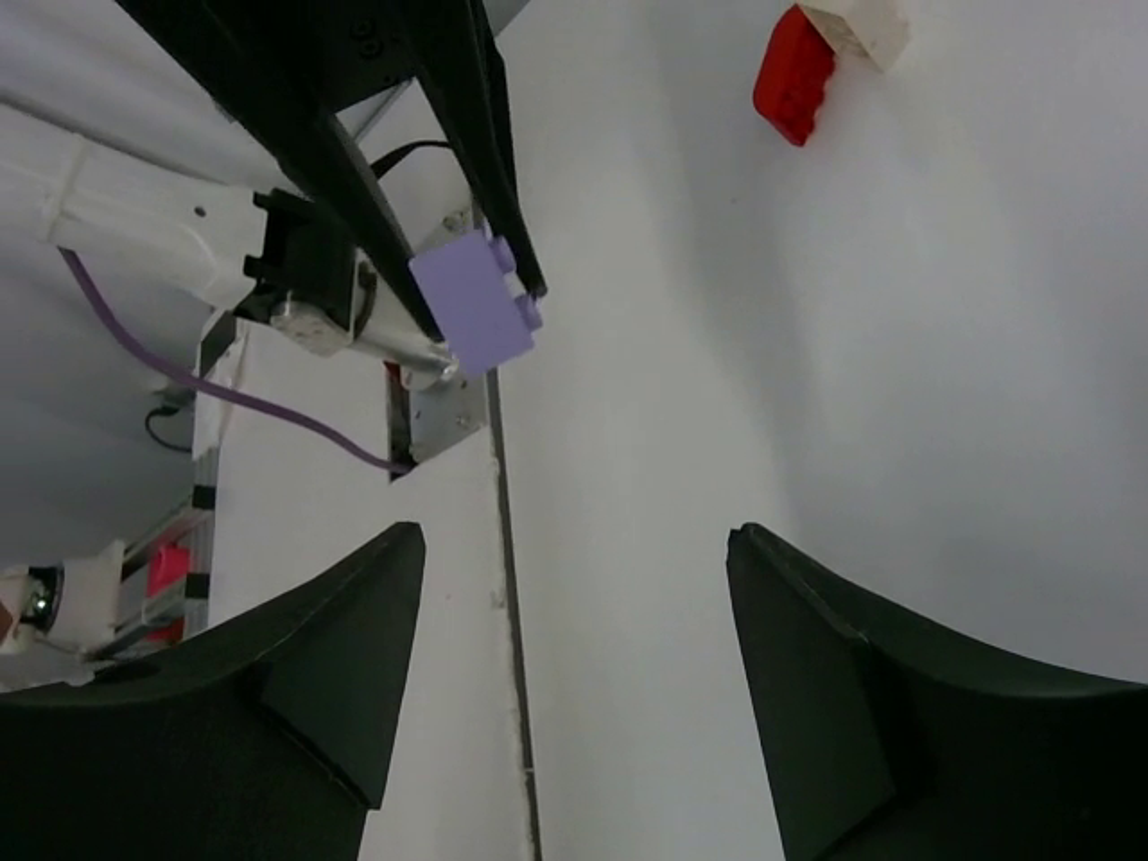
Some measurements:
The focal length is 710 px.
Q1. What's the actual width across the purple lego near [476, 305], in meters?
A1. 0.021 meters

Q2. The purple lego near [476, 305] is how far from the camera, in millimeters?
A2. 175 millimeters

